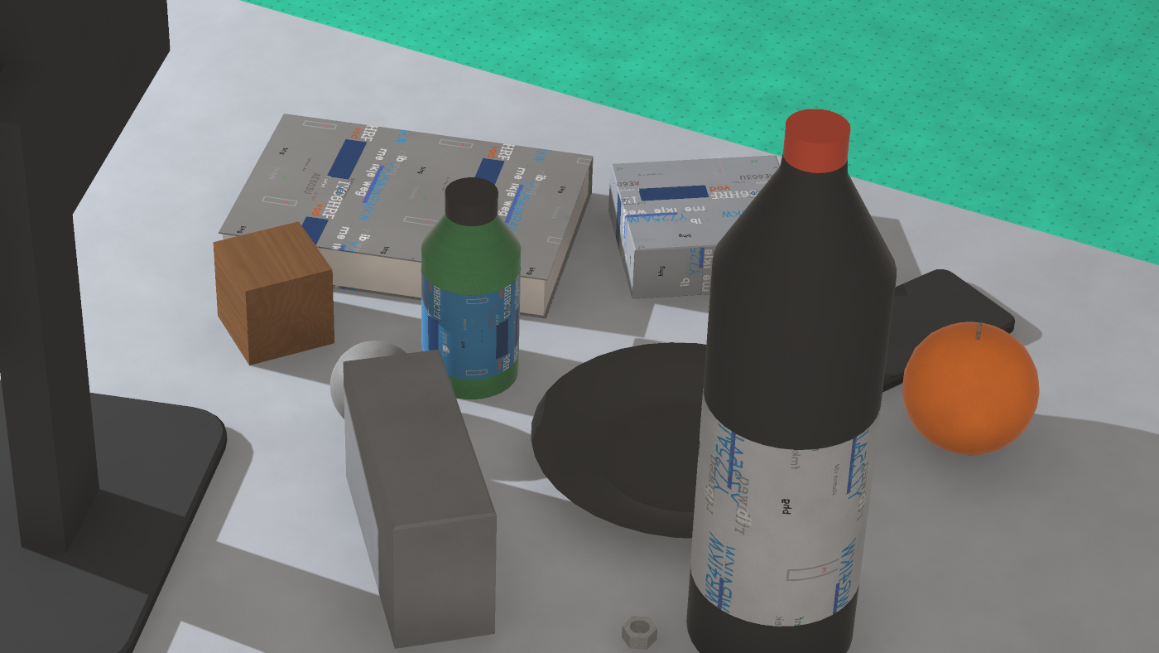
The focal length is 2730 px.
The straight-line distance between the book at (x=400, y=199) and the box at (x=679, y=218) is 0.17 m.
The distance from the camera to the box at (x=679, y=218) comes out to 1.68 m.
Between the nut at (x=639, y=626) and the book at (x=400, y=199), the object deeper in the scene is the book.
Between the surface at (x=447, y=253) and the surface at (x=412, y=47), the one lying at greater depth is the surface at (x=412, y=47).
